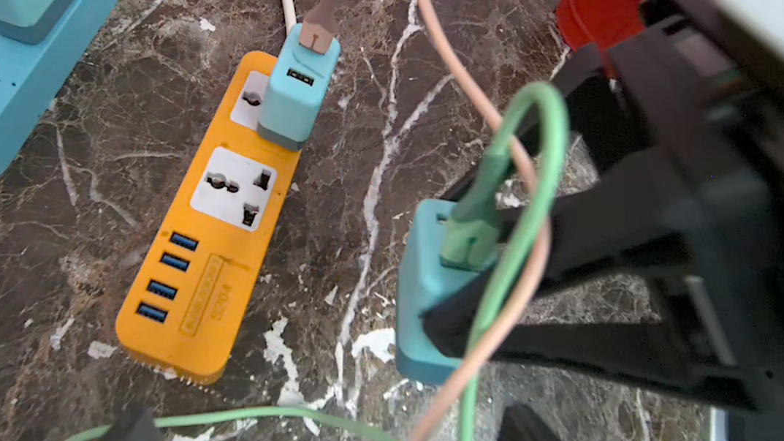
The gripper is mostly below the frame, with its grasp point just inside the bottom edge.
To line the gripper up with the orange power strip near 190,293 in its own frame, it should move 6.0 centimeters left and 6.1 centimeters down.
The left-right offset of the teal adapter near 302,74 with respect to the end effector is 1.2 centimeters left.
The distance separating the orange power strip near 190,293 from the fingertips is 13.4 centimeters.
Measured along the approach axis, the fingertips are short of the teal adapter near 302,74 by 15.3 centimeters.
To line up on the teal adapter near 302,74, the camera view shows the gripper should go up.
